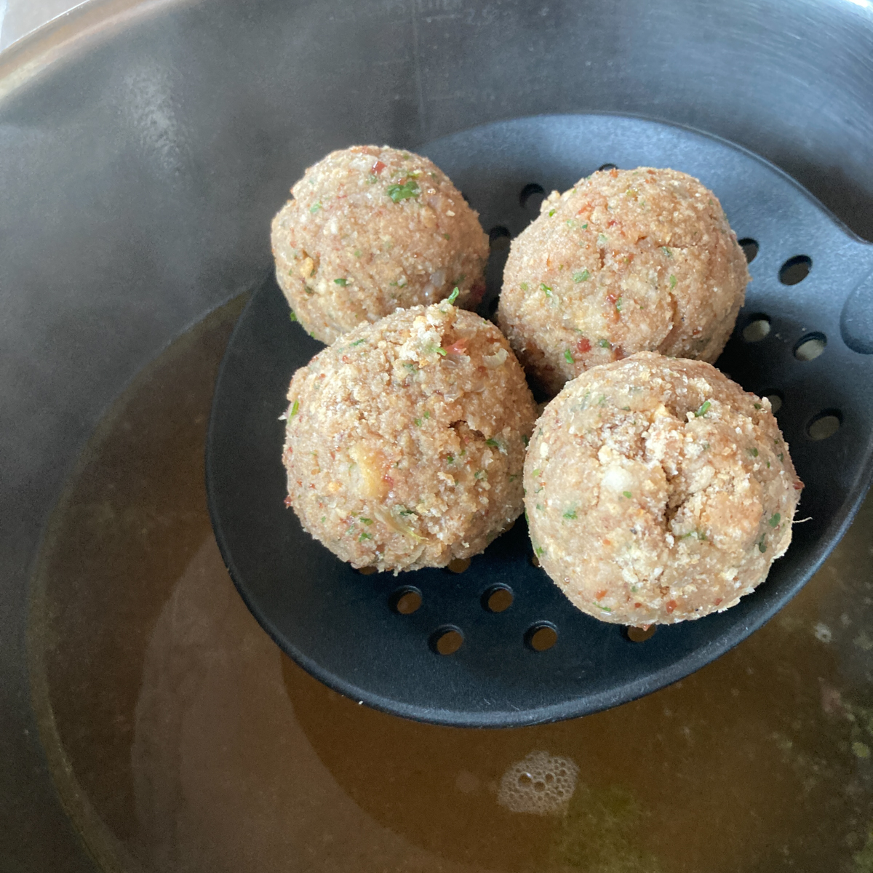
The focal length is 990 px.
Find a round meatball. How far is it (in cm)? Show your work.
Position in the image: (658, 490)
Opposite edges: (524, 477), (794, 503)
Size in pixels = sqrt((794 - 524)**2 + (503 - 477)**2) = 271 px
Actual size ~ 4.5 cm
Depth = focal length * actual size / size in pixels = 990 * 4.5 / 271 = 16.4 cm
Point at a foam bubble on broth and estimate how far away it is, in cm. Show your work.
Position in the image: (538, 785)
Opposite edges: (497, 796), (577, 773)
Size in pixels = sqrt((577 - 497)**2 + (796 - 773)**2) = 83 px
Actual size ~ 1.9 cm
Depth = focal length * actual size / size in pixels = 990 * 1.9 / 83 = 22.7 cm
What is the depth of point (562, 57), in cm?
25.4
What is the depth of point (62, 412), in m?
0.266
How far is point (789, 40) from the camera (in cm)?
23.0
